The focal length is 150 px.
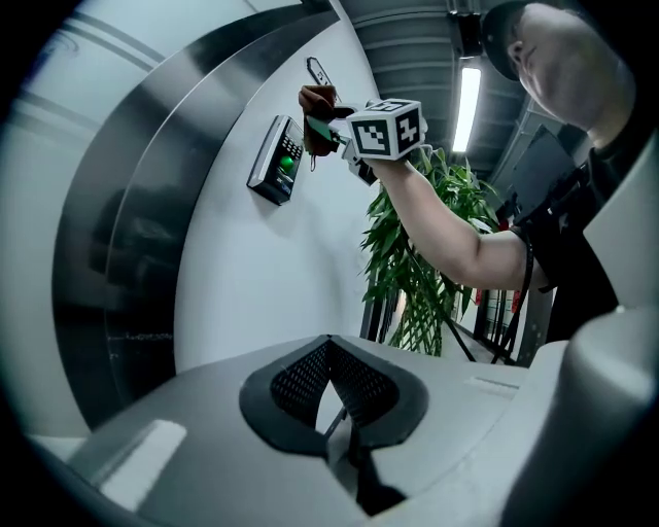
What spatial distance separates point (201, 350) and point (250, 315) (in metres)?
0.108

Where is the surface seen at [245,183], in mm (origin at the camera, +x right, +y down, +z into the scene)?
(-151, -139, 241)

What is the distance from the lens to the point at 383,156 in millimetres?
185

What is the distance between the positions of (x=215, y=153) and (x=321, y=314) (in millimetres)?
495

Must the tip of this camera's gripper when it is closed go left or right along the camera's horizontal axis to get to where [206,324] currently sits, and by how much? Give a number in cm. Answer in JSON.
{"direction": "left", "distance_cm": 20.3}

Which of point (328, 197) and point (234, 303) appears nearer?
point (234, 303)

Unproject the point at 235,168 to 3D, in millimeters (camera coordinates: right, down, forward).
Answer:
(-162, -159, 218)

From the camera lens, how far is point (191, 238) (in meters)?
0.175

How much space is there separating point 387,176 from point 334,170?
13.01 inches

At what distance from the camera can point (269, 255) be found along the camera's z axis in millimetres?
306

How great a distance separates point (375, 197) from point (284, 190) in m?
0.878

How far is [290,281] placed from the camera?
0.367m

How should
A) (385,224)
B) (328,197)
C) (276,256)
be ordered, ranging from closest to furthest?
(276,256)
(328,197)
(385,224)

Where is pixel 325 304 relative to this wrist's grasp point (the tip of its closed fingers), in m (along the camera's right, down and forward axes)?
(-0.022, 0.095, 0.414)

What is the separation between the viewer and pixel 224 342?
22.3 centimetres

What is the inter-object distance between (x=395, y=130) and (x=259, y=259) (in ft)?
0.983

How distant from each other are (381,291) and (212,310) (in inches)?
25.37

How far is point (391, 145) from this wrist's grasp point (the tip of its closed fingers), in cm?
21.8

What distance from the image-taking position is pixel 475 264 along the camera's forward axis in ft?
0.740

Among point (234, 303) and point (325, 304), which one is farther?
point (325, 304)

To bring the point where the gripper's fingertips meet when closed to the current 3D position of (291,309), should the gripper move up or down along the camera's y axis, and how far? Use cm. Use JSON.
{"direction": "down", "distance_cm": 6.8}

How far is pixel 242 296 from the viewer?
0.257m

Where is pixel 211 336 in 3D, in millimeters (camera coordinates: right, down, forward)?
(-194, 123, 204)

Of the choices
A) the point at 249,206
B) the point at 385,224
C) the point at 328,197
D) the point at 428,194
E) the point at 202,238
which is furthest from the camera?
the point at 385,224

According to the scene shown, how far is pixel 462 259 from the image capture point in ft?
0.755

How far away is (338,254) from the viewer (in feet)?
1.898

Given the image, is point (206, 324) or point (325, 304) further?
point (325, 304)
